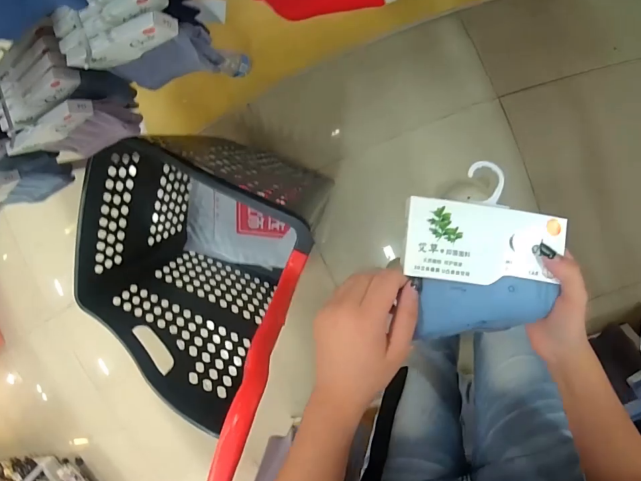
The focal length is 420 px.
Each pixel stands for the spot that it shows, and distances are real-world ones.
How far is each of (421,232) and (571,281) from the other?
12.1 centimetres

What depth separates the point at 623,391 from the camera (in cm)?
63.4

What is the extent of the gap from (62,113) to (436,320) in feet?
1.498

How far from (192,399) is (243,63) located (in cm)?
76.8

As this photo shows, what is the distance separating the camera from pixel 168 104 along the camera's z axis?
3.453ft

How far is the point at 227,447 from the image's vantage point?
0.995ft

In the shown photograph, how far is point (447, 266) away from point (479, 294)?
35 mm

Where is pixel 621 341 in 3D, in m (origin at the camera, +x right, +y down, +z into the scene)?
(0.771, 0.220, 0.829)

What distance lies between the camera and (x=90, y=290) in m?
0.759

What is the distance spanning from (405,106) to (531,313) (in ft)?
2.562

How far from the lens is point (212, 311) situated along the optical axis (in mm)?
884

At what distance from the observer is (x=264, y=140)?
1115 millimetres

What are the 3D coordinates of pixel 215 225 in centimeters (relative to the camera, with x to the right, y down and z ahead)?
(-28.6, -4.6, 111.5)

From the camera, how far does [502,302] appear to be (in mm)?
293

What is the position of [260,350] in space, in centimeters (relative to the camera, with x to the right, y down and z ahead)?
(-5.3, 9.7, 35.7)

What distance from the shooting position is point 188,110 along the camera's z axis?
1071 mm

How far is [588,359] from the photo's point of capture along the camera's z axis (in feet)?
0.908

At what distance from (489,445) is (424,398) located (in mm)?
154
